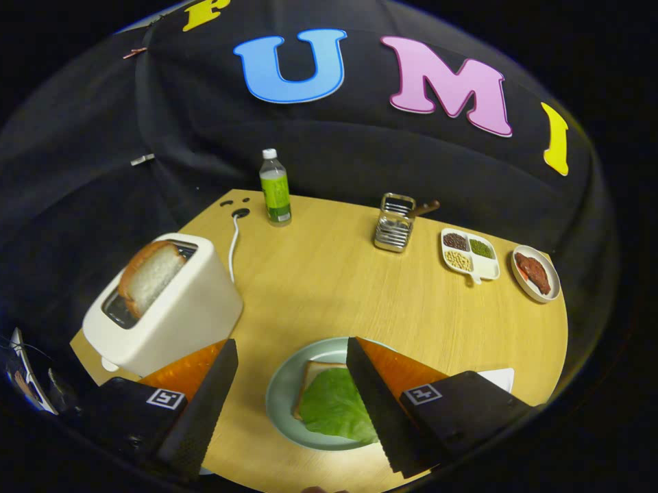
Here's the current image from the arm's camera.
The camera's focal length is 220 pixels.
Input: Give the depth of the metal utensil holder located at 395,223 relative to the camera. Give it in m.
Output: The metal utensil holder located at 395,223 appears at a camera distance of 0.46 m.
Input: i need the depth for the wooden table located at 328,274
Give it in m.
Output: The z-distance from the camera to the wooden table located at 328,274 is 0.44 m.
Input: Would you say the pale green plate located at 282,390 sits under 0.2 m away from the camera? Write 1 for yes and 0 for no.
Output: 0
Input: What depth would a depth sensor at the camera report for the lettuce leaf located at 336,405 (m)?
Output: The lettuce leaf located at 336,405 lies at roughly 0.21 m from the camera.
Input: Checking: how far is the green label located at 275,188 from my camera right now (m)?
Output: From where the picture was taken, the green label located at 275,188 is about 0.49 m away.
